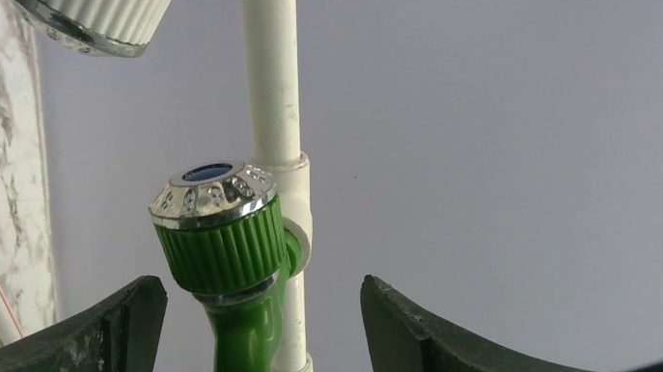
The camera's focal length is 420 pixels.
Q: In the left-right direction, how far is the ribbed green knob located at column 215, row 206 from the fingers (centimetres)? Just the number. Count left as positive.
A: 1.1
